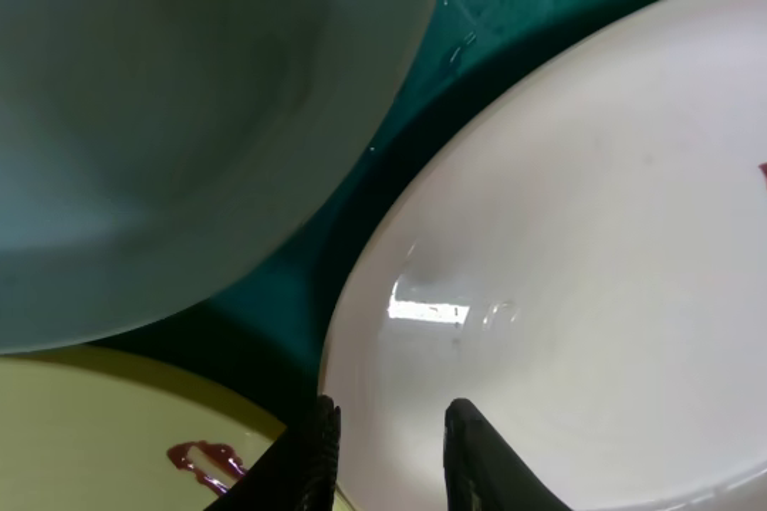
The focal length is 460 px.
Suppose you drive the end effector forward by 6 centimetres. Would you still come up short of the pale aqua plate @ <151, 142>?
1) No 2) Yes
1
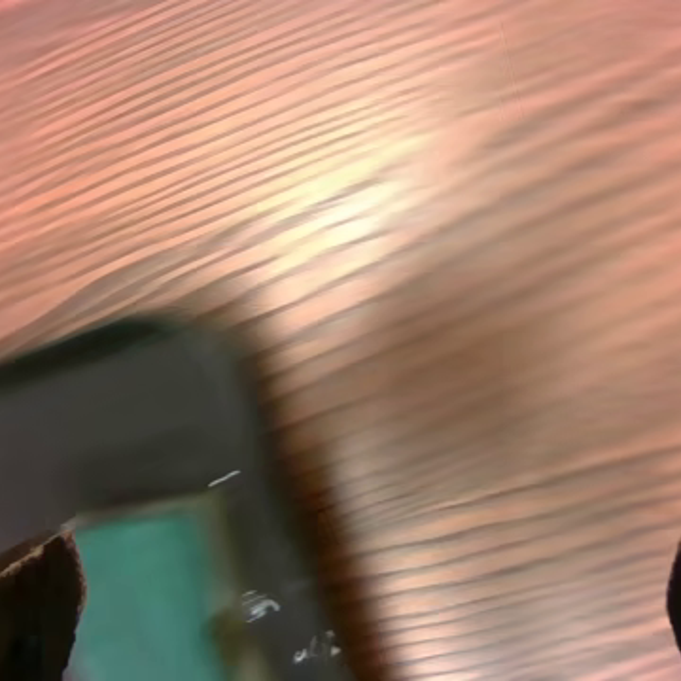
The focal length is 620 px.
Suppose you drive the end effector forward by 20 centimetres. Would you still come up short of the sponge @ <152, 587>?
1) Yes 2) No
2
